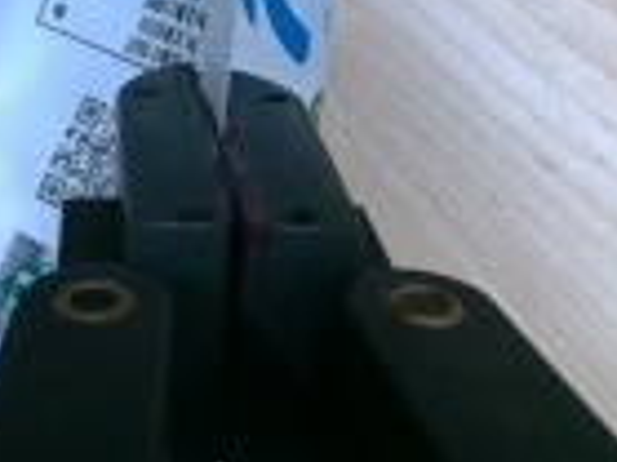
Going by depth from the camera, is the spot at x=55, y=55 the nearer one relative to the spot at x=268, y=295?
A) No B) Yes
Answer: A) No
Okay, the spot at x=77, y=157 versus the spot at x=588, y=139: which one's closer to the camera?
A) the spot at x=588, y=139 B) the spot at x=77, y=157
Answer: B) the spot at x=77, y=157
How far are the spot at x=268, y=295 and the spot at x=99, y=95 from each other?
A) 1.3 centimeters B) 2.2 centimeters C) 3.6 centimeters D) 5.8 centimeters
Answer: D) 5.8 centimeters
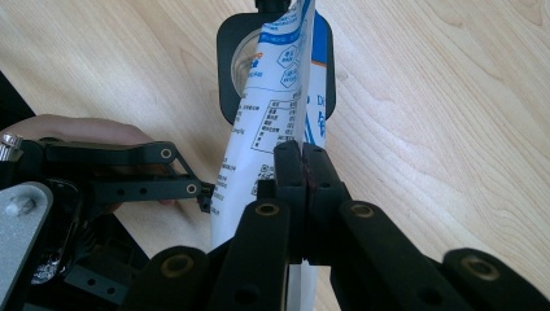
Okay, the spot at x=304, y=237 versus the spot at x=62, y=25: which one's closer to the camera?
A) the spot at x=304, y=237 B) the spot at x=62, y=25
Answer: A) the spot at x=304, y=237
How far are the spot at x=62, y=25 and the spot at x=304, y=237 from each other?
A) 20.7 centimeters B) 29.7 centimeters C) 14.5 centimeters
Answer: B) 29.7 centimeters
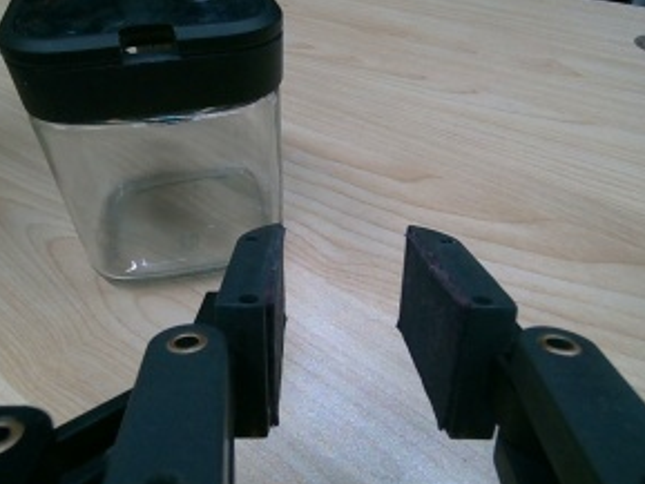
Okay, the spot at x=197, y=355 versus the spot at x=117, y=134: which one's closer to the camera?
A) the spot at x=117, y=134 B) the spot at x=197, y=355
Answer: B) the spot at x=197, y=355
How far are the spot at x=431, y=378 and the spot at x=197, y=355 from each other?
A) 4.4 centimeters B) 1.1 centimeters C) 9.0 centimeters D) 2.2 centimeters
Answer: A) 4.4 centimeters
